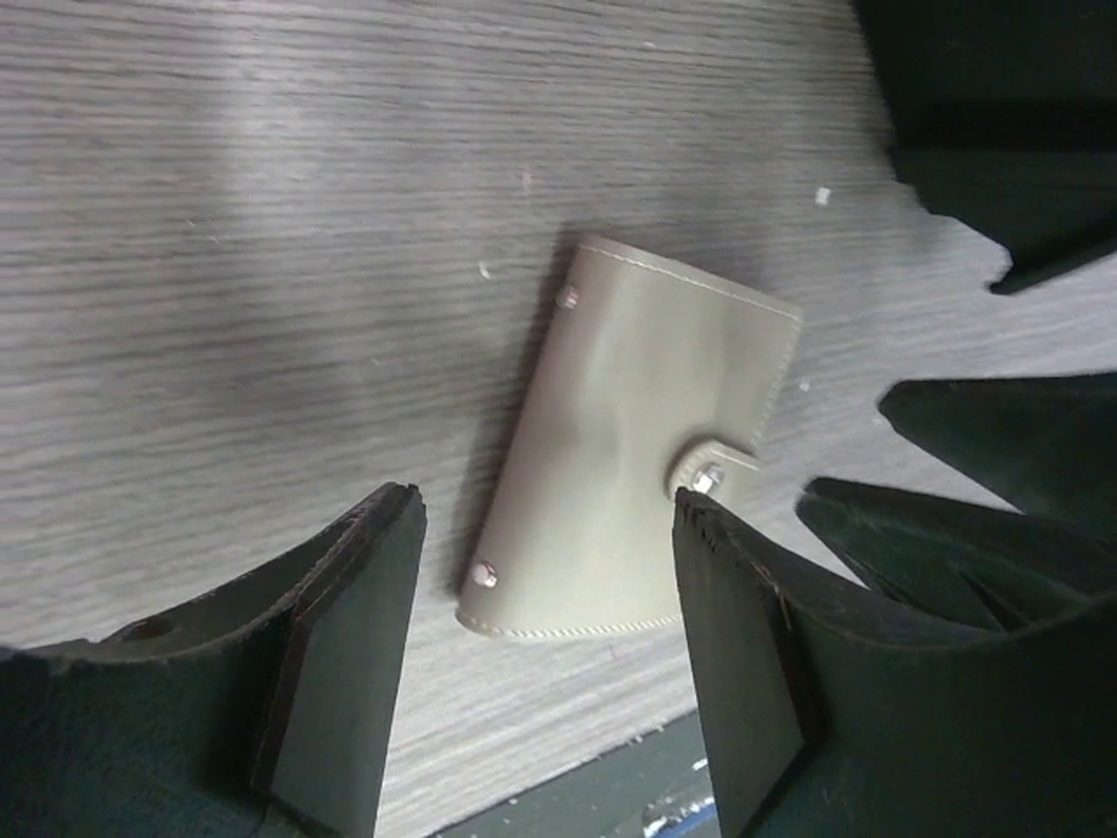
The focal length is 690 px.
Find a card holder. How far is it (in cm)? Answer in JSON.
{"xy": [665, 358], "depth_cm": 17.0}
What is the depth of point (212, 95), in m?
0.122
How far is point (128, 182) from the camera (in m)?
0.120
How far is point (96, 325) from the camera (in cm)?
12.5
